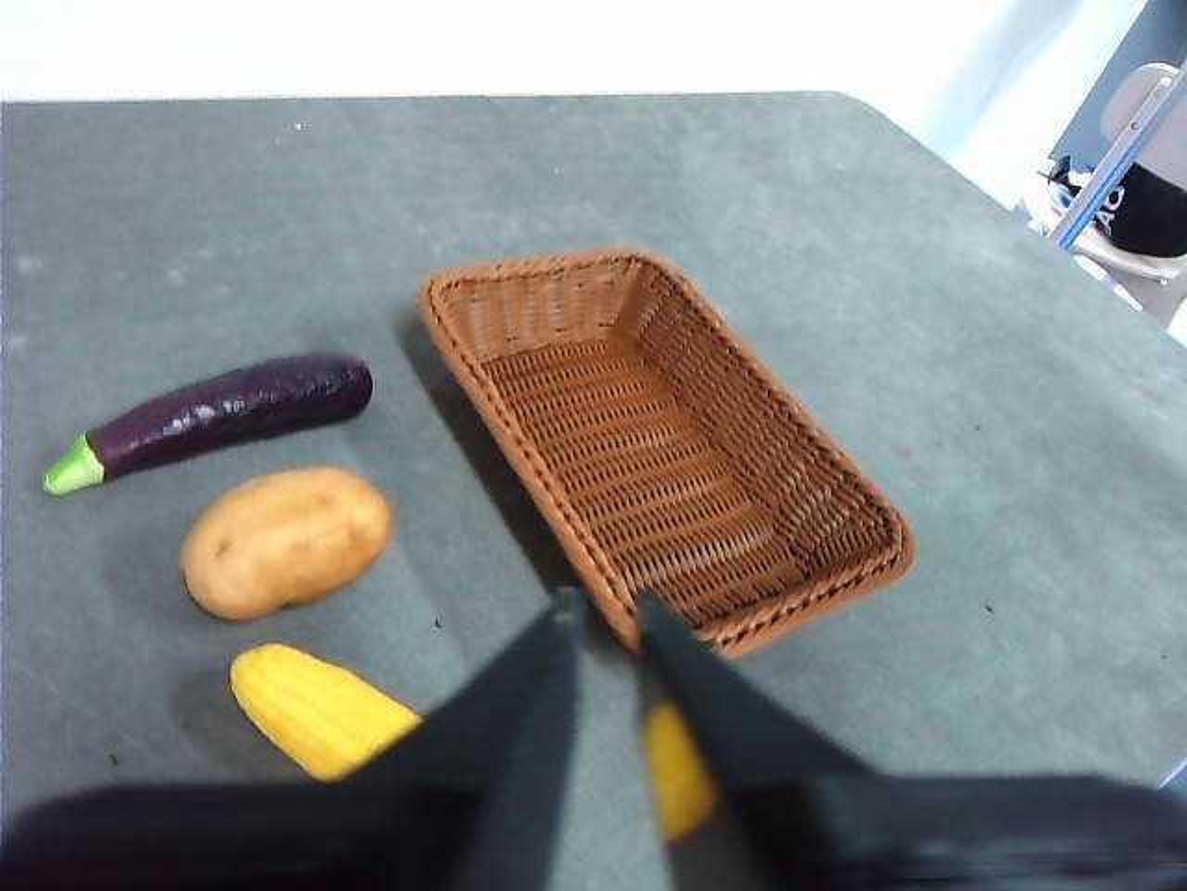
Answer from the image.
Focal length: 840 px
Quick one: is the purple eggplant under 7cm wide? Yes.
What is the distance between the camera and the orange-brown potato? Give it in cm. 37.5cm.
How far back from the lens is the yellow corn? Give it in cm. 34.1cm.
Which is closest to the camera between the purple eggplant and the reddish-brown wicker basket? The purple eggplant.
